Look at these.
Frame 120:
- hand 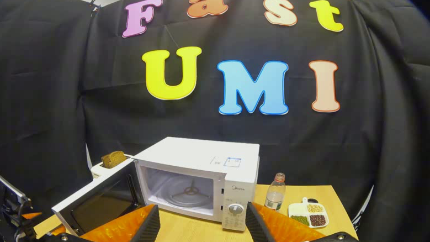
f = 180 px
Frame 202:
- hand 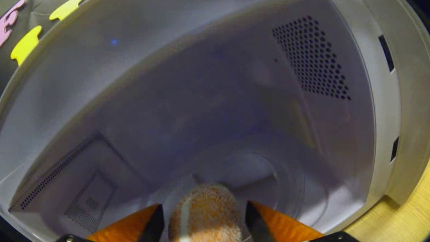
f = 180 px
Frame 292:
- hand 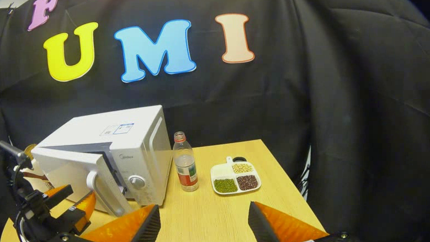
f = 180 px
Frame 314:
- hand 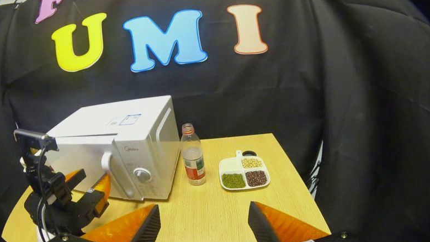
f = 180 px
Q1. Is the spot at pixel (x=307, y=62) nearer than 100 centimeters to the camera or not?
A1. Yes.

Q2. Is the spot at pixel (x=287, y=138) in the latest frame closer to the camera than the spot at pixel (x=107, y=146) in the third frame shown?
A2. No.

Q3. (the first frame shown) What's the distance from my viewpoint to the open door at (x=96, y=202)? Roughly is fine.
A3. 33 centimeters.

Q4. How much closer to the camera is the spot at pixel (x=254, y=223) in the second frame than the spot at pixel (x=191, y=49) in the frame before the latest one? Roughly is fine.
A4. 62 centimeters.

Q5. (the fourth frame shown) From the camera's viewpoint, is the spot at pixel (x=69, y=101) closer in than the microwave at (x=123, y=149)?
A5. No.

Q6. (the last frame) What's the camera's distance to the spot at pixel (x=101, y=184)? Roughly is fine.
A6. 29 centimeters.

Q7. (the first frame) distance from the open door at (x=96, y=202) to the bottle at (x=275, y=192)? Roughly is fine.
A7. 51 centimeters.

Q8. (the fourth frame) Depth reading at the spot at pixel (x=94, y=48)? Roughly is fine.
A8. 62 centimeters.

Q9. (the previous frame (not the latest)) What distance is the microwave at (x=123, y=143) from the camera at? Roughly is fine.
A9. 35 centimeters.

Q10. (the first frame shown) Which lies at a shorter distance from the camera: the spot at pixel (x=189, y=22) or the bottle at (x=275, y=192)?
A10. The bottle at (x=275, y=192).

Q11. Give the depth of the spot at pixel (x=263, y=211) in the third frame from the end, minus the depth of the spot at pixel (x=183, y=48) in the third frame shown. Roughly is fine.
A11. -61 centimeters.

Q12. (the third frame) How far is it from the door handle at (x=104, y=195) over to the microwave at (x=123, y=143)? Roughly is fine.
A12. 14 centimeters.

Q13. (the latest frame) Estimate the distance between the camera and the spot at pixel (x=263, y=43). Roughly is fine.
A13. 74 centimeters.

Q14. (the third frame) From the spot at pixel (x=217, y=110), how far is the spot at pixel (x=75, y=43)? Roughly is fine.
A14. 82 centimeters.

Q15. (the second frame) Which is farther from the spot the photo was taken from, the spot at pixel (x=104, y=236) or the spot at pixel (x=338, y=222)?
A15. The spot at pixel (x=338, y=222).

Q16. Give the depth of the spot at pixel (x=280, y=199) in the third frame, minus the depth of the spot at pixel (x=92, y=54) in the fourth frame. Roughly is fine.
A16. -18 centimeters.

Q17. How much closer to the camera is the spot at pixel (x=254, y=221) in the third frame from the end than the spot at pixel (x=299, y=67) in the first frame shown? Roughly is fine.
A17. 66 centimeters.

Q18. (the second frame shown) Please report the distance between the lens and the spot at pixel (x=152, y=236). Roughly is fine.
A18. 10 centimeters.

